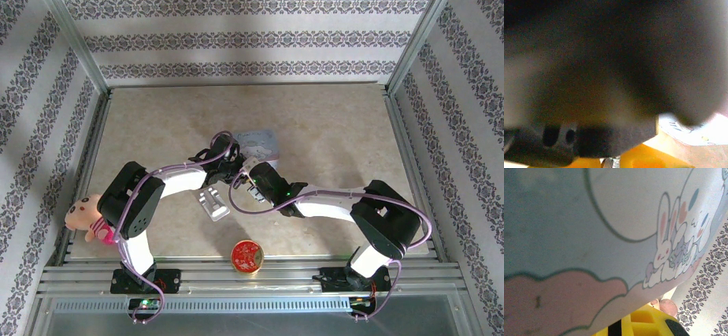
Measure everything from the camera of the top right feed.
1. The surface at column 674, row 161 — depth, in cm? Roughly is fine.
7 cm
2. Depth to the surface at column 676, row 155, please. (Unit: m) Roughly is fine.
0.17 m
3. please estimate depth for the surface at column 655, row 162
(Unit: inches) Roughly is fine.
3 in
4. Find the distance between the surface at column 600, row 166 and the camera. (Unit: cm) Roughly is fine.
7 cm
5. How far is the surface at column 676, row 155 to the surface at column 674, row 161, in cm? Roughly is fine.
11 cm
